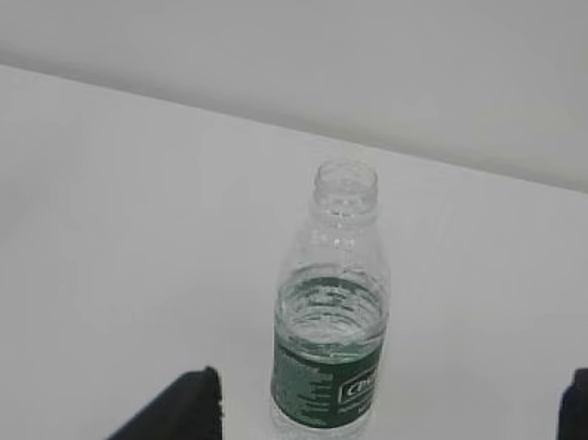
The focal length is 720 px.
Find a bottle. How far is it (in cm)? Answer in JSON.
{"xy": [333, 282], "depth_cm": 35.4}
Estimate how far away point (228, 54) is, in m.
0.659
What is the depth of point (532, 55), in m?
0.605
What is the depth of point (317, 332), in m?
0.359
